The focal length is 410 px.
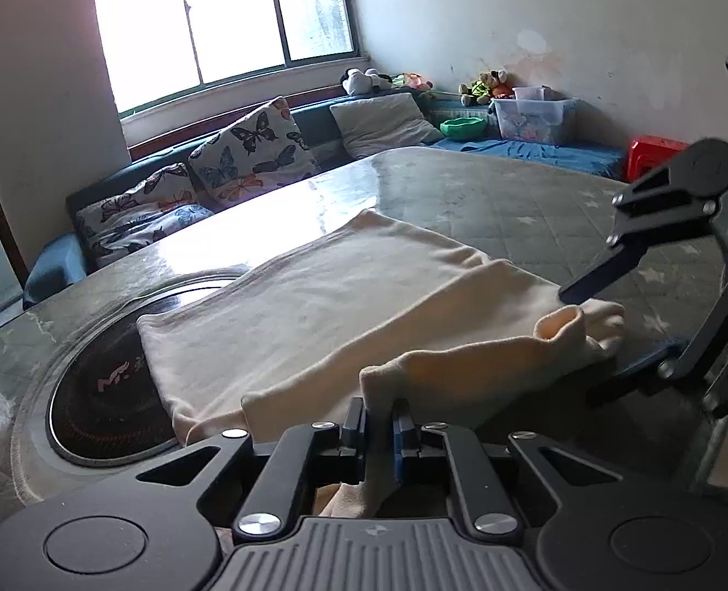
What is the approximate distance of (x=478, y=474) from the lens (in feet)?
0.256

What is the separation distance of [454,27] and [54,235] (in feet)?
8.845

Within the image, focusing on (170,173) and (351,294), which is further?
(170,173)

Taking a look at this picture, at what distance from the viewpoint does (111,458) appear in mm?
221

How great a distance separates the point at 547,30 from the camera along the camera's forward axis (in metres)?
1.733

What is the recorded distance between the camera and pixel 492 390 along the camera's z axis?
16.3cm

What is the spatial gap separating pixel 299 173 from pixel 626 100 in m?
1.775

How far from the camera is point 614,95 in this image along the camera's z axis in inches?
63.83

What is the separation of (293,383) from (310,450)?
0.112 meters

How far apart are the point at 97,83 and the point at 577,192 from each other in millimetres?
2214

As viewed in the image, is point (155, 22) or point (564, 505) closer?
point (564, 505)

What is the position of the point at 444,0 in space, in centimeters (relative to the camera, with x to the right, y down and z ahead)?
(51.4, -198.0, 214.2)

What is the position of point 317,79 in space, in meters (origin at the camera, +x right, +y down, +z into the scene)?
(-0.367, -1.673, 2.817)

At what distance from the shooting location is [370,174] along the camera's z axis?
662mm

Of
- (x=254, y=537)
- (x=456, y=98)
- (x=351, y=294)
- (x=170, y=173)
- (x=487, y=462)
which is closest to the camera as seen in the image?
(x=254, y=537)

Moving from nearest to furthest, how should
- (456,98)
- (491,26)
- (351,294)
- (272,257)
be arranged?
(351,294), (272,257), (491,26), (456,98)

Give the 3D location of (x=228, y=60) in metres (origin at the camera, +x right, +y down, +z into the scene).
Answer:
(-1.010, -1.740, 2.519)

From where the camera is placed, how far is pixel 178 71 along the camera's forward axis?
2.349 m

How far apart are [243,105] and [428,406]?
2932mm

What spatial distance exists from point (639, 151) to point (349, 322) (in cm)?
173.0

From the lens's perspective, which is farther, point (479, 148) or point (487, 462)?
point (479, 148)

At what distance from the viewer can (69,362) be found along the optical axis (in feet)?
1.102

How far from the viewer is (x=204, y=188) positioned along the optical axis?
1.889 metres
